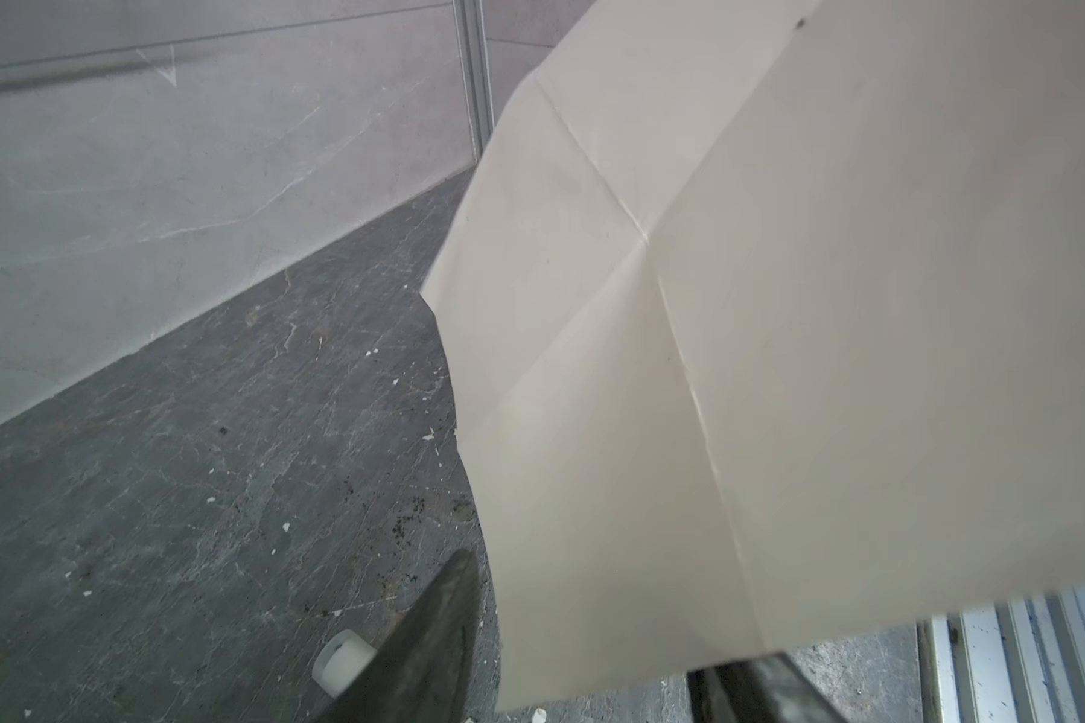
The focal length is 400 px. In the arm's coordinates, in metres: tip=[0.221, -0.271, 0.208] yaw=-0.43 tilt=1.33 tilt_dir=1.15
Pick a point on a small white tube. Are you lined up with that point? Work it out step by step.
Small white tube: at (344, 657)
Going straight down, the gripper lands: below the picture
Gap right in the picture ≈ -0.132 m
Gap up in the picture ≈ 0.028 m
Picture right, in the arm's axes = (cos(yaw), sin(yaw)) = (cos(-0.43), sin(-0.43)) = (0.909, -0.417)
Picture up, in the arm's axes = (-sin(yaw), cos(yaw)) = (0.417, 0.909)
Move = gap right × picture right + gap up × picture up = -0.132 × (0.909, -0.417) + 0.028 × (0.417, 0.909) = (-0.108, 0.080) m
Goal = tip + move = (0.221, -0.271) + (-0.108, 0.080) = (0.113, -0.191) m
Length of the move = √((-0.108)² + 0.080²) = 0.134 m
Lined up (within 0.02 m)? 0.134 ≥ 0.02, so no
